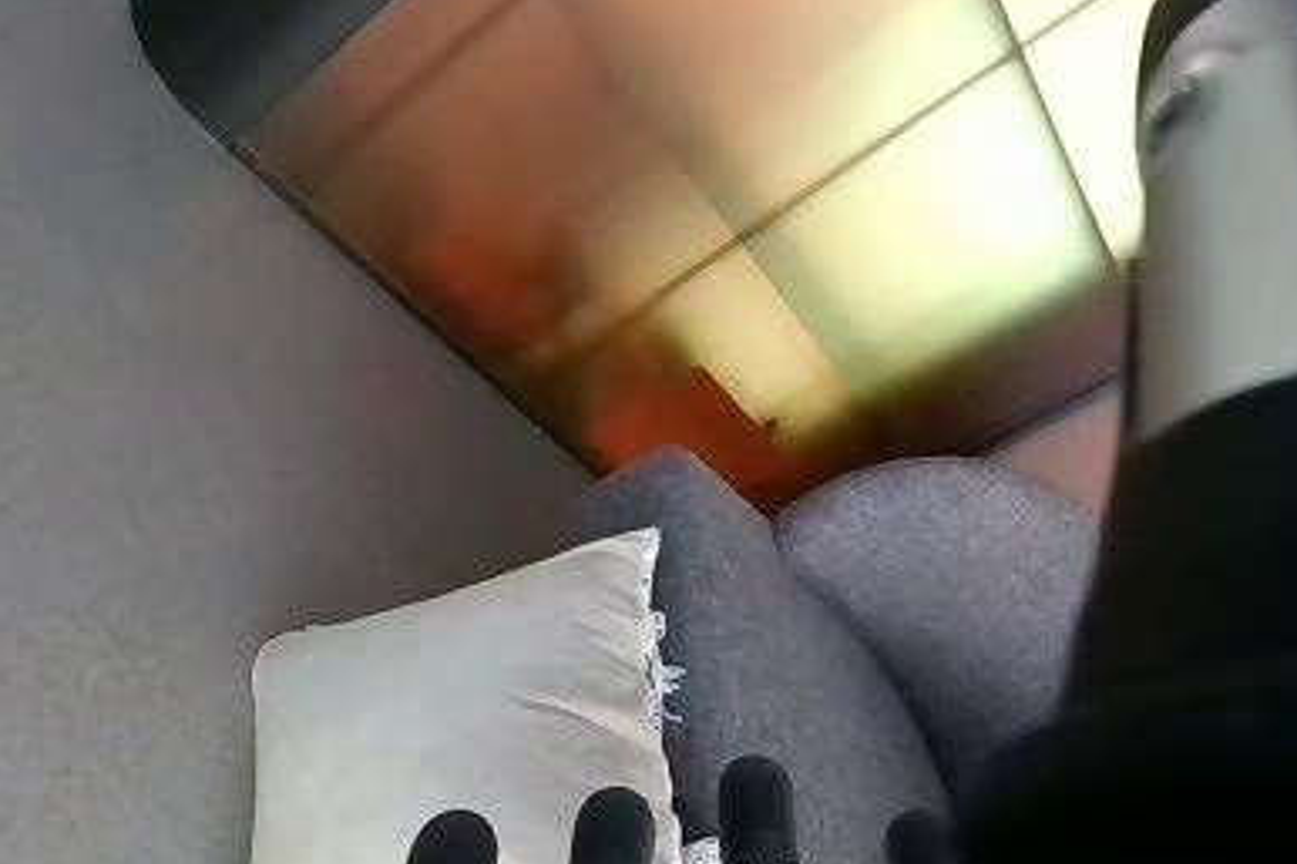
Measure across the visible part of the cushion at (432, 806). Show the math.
True size ≈ 34.8 cm
Edges: (256, 828), (667, 777)
Apparent size = √((667 − 256)² + (828 − 777)²) = 414 px
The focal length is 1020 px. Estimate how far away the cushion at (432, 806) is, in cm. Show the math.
Depth = focal length × true size / apparent size = 1020 × 34.8 / 414 = 85.7 cm
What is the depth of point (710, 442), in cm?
181.8
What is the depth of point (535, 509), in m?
1.588
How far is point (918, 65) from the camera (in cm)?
136.5
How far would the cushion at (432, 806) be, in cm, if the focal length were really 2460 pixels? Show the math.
Depth = focal length × true size / apparent size = 2460 × 34.8 / 414 = 206.8 cm
